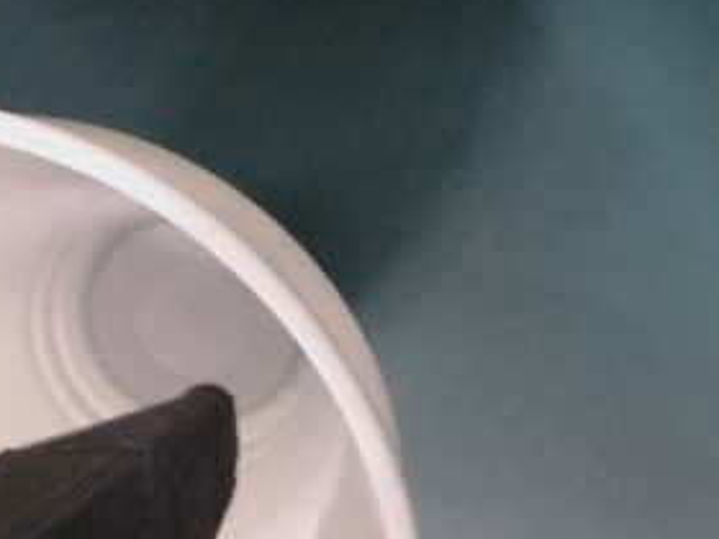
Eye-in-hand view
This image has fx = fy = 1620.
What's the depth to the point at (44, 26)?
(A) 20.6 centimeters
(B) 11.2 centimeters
(A)

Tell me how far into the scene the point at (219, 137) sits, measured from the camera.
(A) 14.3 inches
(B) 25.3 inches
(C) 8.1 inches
(C)

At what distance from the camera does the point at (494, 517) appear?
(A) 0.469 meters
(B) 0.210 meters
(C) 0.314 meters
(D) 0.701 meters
(B)

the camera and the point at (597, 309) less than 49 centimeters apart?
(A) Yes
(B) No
(A)

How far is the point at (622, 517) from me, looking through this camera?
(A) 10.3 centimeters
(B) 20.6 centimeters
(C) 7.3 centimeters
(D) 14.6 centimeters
(B)

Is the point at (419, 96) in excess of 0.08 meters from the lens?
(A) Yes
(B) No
(A)

